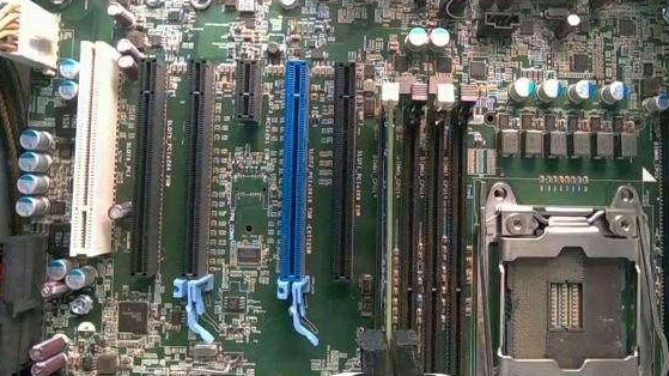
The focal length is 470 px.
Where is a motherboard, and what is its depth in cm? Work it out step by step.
Pixel: (297, 164)
Edges: (19, 205), (659, 197)
Size in the image = sqrt((659 - 19)^2 + (205 - 197)^2) = 640 px
Actual size: about 27.4 cm
Depth = focal length * actual size / size in the image = 470 * 27.4 / 640 = 20.1 cm
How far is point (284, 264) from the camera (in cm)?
19.4
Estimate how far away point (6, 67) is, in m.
0.19
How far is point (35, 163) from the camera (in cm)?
19.3
